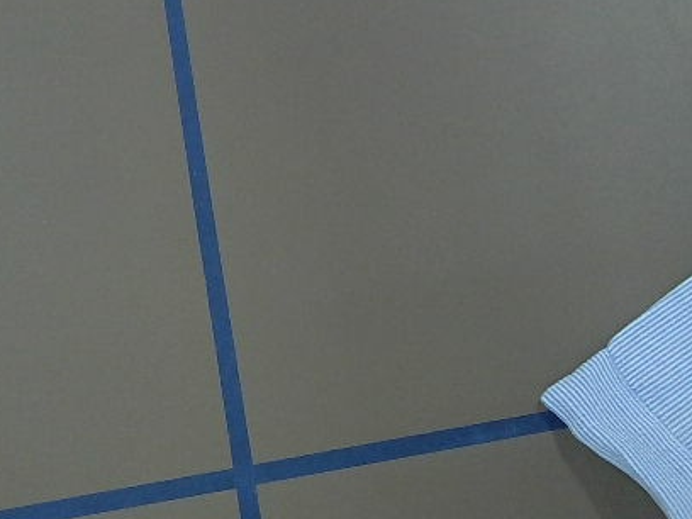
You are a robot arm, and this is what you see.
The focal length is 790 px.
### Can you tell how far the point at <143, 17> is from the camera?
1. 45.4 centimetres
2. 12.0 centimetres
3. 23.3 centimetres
1.

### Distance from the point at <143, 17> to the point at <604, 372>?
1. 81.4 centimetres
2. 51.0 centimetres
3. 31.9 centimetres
3.

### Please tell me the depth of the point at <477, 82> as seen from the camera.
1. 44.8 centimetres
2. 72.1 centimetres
1.

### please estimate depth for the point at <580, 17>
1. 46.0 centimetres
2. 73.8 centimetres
1.

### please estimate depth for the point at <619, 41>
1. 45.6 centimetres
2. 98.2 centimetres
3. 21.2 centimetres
1.

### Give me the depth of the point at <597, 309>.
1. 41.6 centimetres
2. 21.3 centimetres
1.

